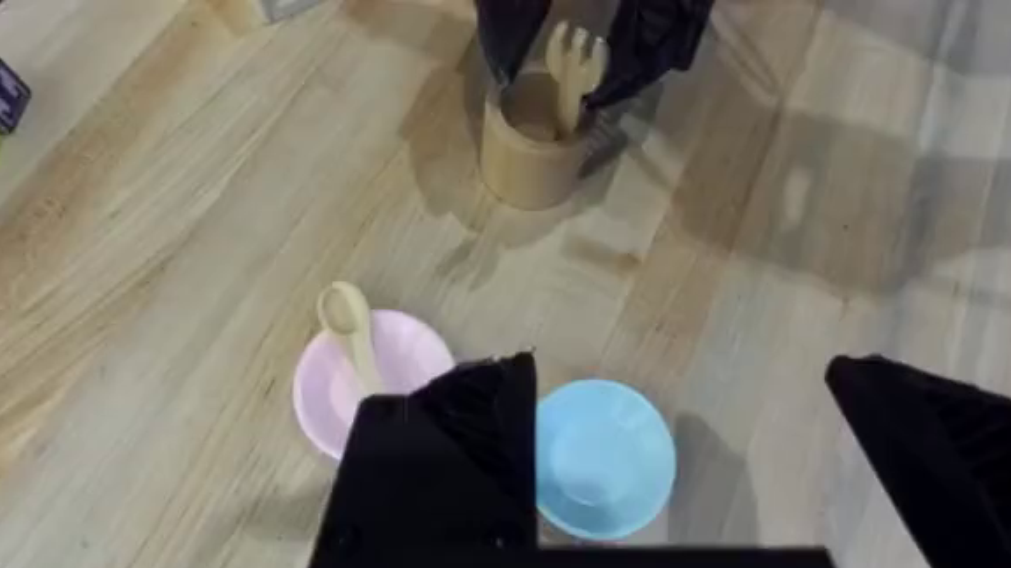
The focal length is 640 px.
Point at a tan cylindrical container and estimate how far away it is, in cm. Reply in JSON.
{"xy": [530, 159], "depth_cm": 32.9}
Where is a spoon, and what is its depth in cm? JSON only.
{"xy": [341, 301], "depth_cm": 32.3}
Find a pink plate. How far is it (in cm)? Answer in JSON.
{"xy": [412, 352], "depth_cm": 32.9}
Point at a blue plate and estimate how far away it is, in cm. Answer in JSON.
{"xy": [603, 440], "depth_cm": 32.9}
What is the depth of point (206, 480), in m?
0.302
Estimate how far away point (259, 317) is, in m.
0.332
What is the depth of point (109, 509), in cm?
29.3
